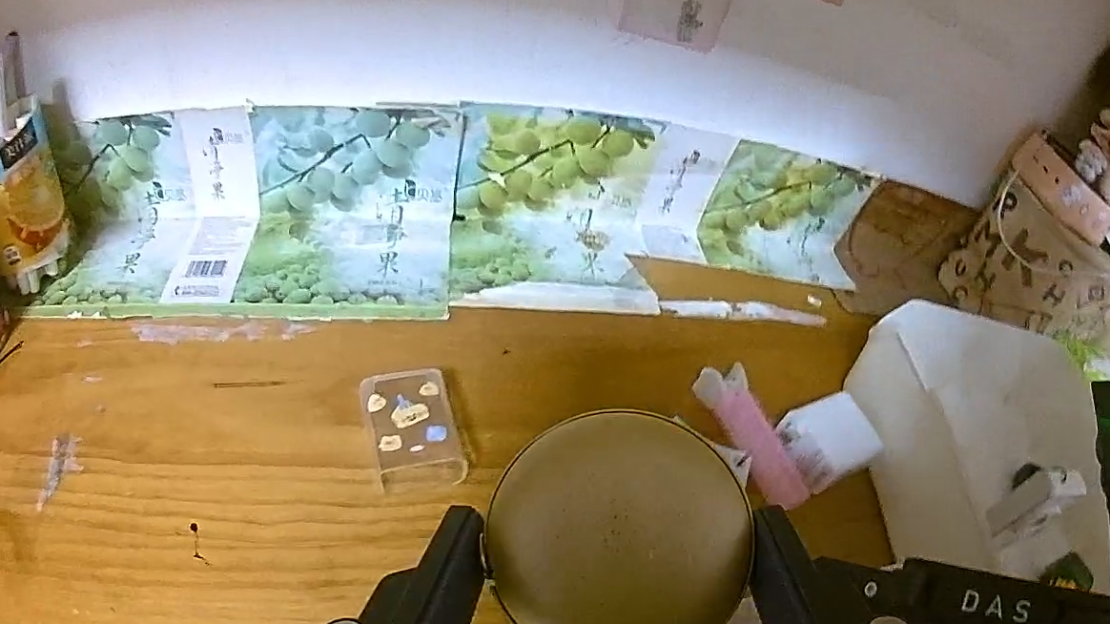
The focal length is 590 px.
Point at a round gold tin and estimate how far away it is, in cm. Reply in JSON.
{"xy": [616, 538], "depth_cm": 10.5}
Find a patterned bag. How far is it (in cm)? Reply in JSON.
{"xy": [1039, 248], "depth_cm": 45.0}
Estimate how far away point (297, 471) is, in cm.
27.8
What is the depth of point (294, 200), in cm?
38.6
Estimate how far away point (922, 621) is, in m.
0.135
